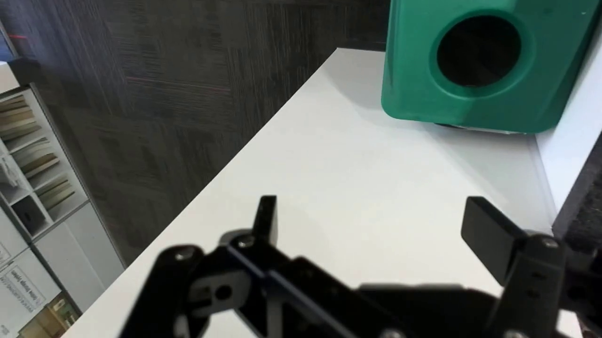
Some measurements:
[request] I'd like the distance from the camera to point [293, 138]. Use cm. Round it.
[reply] 71
[request] If you measured straight from point [293, 138] to point [39, 34] with a ruler, what would you get, in cm? Round it.
[reply] 207
[request] distance camera point [374, 53]
Use cm. Round it.
[reply] 117
